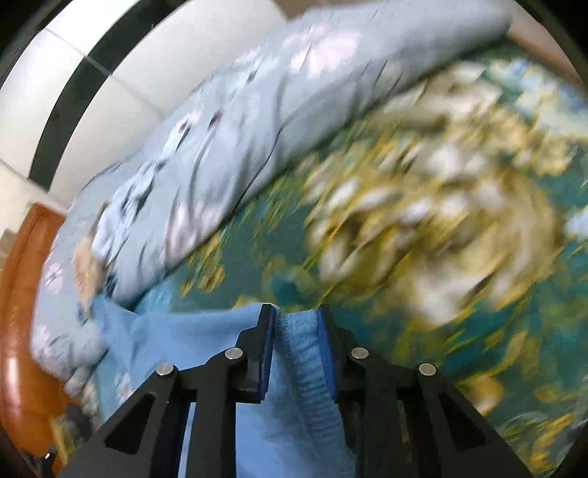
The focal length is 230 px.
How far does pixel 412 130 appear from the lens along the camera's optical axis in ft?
0.577

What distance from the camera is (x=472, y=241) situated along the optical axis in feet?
0.395

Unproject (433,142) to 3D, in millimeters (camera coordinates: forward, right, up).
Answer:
(160, 127, 101)

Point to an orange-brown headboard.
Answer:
[22,294]

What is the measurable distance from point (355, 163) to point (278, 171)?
0.087 meters

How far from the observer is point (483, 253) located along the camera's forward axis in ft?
0.372

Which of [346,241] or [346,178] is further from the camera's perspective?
[346,178]

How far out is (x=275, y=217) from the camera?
0.737 feet

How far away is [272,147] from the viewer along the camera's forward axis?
224 millimetres

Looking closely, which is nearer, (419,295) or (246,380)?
(246,380)

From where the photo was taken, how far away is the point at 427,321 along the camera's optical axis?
0.400ft

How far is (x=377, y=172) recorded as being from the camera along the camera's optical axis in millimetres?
181

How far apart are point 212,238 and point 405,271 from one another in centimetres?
22.1

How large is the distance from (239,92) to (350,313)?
355mm

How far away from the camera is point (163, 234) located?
10.98 inches

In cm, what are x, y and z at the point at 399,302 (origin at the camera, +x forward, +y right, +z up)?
(13.6, 7.0, -3.3)

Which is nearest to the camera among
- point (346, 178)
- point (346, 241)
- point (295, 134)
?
point (346, 241)

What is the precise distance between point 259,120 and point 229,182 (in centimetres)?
8.1
